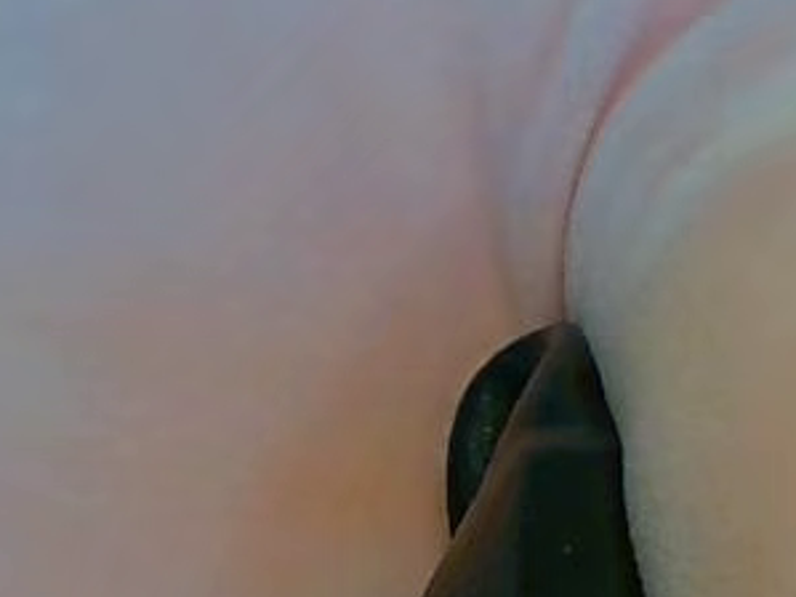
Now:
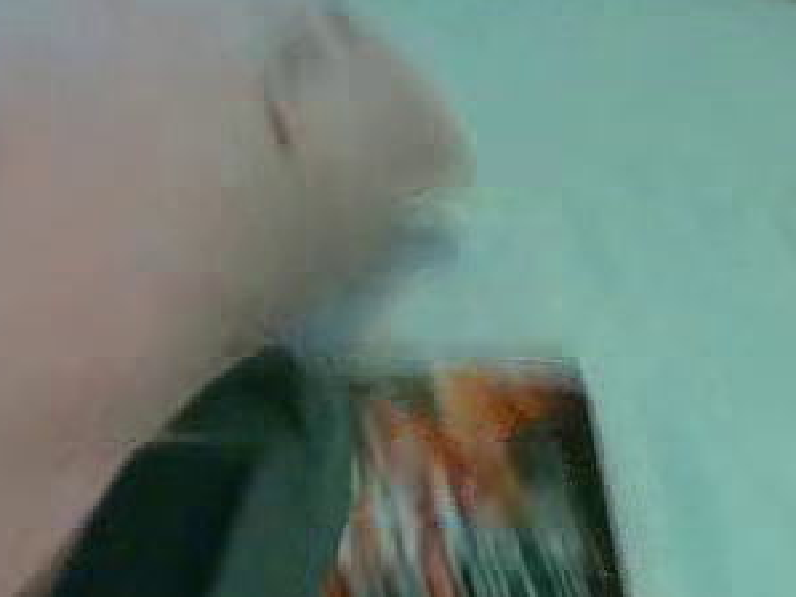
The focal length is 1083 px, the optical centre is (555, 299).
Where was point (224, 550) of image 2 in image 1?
on the gripper
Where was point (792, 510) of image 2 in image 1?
out of view
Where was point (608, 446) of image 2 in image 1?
out of view
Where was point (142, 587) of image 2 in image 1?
on the gripper
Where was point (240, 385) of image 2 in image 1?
on the gripper
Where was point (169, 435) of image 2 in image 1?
on the gripper
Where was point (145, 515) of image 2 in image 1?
on the gripper
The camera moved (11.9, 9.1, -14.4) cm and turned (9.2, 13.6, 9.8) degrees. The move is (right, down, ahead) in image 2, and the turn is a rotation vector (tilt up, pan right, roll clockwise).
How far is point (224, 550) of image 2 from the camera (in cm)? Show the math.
Match in image 1: it moves with the camera, so can't triangulate
Depth by eye: about 6.8 cm
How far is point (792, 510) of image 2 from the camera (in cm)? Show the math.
Match in image 1: out of view, so can't triangulate
Depth by eye: about 33.6 cm
